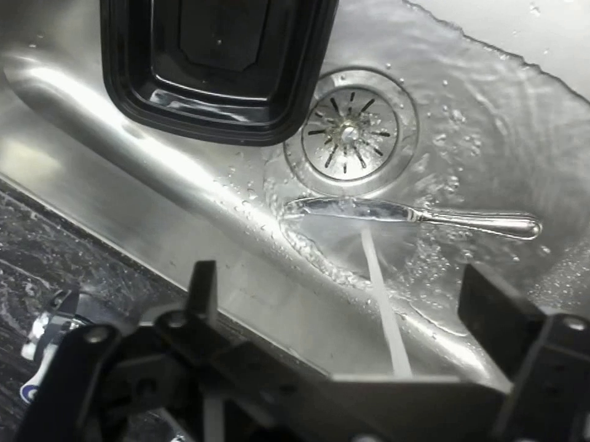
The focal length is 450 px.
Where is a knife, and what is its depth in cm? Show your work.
Location: (480, 222)
Edge pixels: (285, 205), (541, 227)
Size in the image = √((541 − 285)² + (227 − 205)²) = 257 px
Real size ≈ 23.0 cm
Depth = focal length × real size / size in the image = 450 × 23.0 / 257 = 40.3 cm
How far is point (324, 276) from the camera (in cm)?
43.8
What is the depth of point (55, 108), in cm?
35.3
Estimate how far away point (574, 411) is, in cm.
7.9
